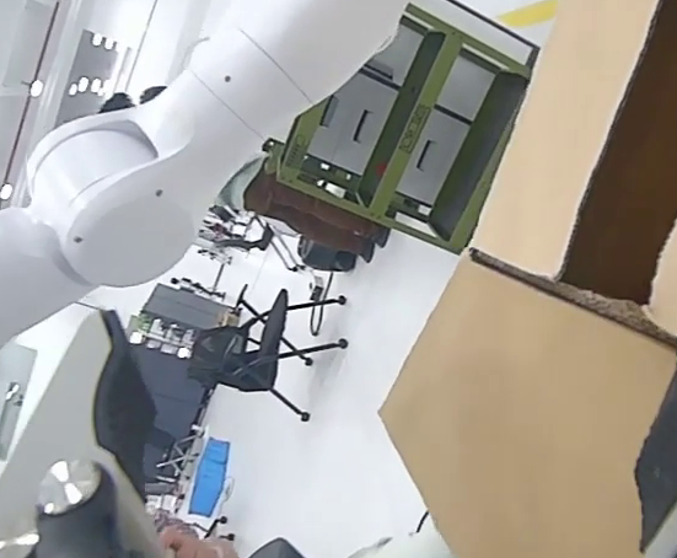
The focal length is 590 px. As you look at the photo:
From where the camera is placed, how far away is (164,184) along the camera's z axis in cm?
45.7

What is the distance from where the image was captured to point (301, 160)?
2248mm

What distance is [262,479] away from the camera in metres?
3.752

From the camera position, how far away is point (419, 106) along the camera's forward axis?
1941mm

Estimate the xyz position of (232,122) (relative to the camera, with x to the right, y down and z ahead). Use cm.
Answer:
(-8.3, -11.8, 45.9)

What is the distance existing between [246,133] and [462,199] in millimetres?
1635

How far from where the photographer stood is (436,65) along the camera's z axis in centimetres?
190.5

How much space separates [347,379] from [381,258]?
2.231 ft

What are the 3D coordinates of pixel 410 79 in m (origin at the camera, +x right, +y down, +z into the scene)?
(0.235, -0.695, 2.042)

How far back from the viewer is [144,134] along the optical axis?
0.473m

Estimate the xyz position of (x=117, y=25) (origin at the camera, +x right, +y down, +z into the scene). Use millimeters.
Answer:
(-2250, -2541, 6160)

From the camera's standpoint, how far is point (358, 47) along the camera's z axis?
452 mm

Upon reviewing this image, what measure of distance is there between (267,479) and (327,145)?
7.457ft

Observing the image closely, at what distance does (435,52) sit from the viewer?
191.9 cm

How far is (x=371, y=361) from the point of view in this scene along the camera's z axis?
110.01 inches

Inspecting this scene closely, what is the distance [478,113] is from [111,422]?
220.9cm
